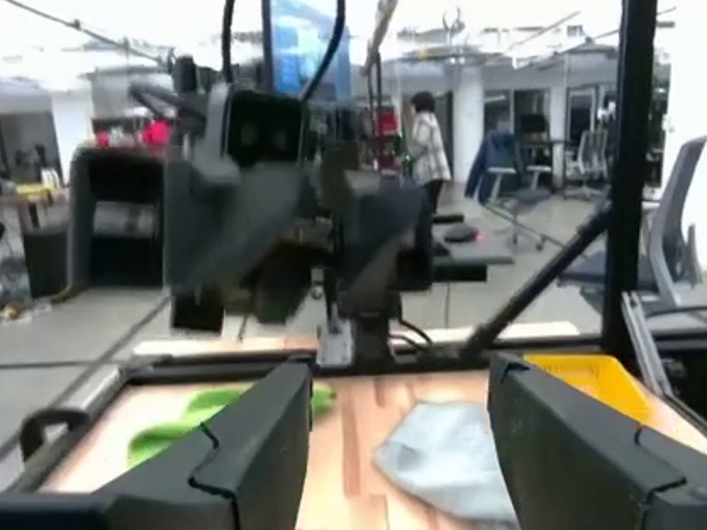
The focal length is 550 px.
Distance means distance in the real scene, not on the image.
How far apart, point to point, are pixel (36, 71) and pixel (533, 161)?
4.69 m.
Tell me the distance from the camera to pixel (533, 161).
5.44 m.
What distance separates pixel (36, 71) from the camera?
4.92 m.
